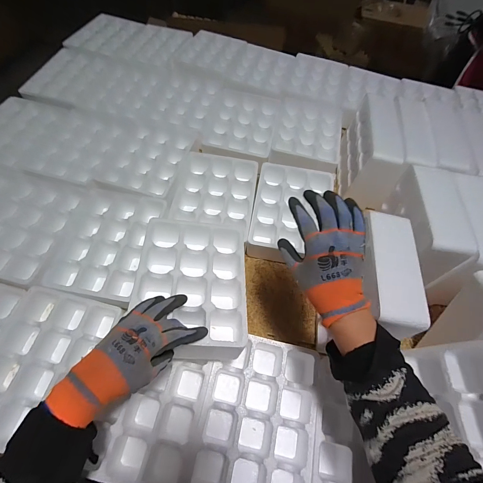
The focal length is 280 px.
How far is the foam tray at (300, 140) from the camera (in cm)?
81.7
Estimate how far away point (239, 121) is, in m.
0.799
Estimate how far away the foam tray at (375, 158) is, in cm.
71.5
